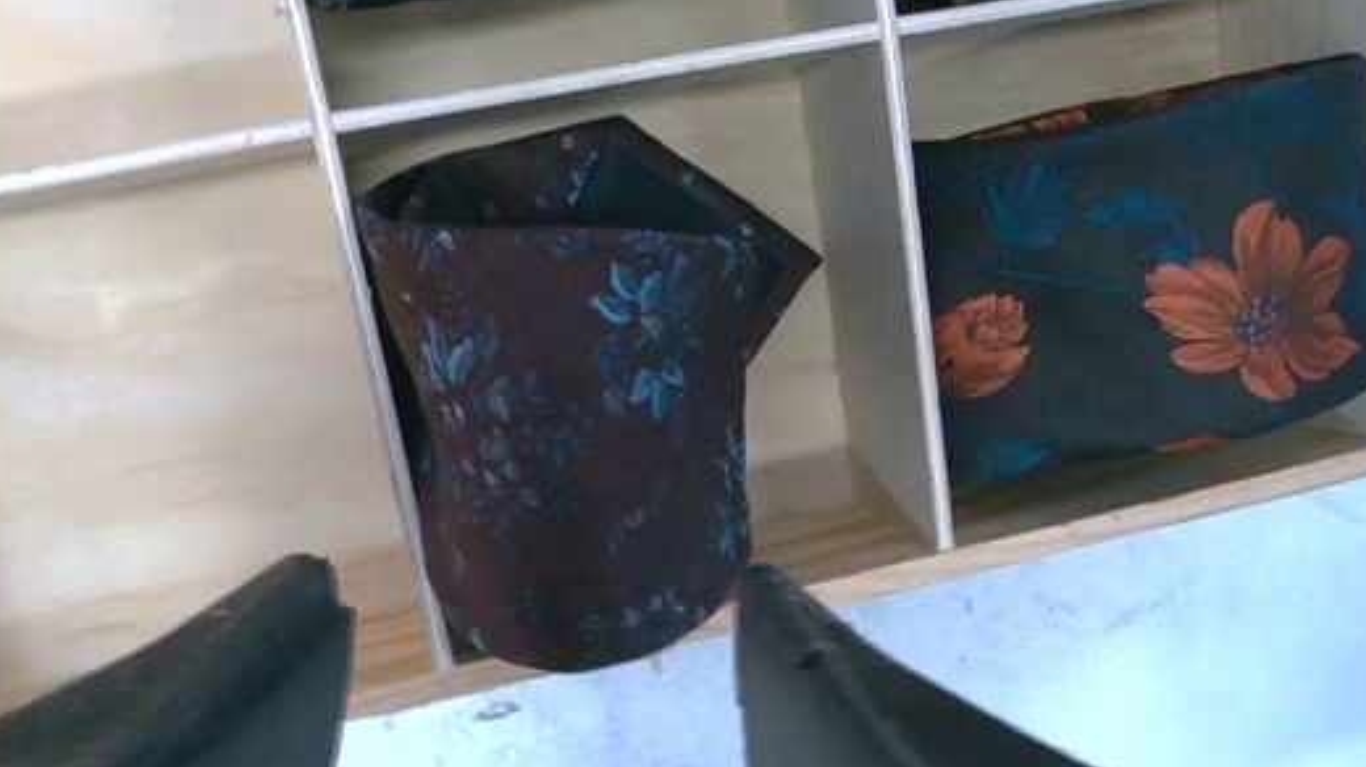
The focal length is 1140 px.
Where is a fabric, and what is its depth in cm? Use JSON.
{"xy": [581, 274], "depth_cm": 16.5}
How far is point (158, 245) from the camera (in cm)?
24.7
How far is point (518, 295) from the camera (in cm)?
16.7
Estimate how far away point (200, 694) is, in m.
0.10
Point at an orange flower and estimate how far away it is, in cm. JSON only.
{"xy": [1246, 313], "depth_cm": 22.2}
